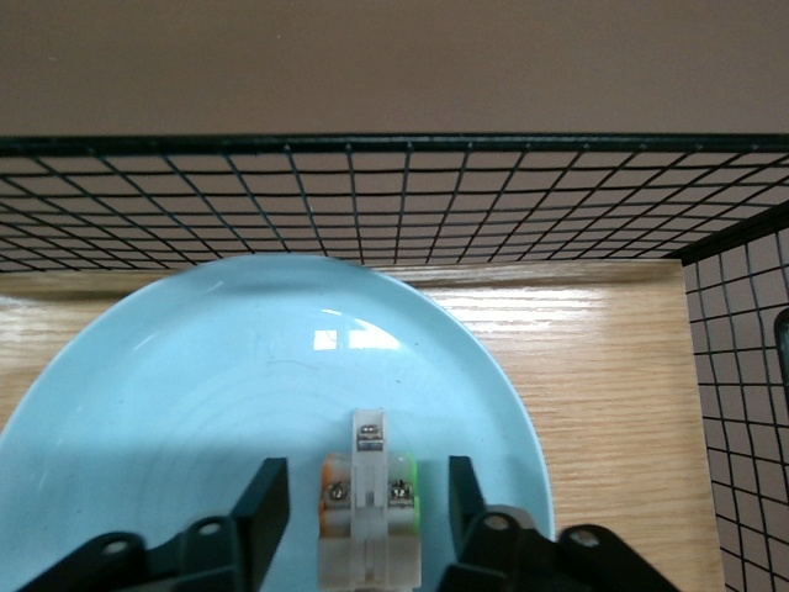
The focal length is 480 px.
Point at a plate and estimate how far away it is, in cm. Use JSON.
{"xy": [242, 360], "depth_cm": 18.2}
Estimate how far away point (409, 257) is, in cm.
20.8
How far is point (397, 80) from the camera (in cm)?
37.6
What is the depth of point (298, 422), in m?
0.181
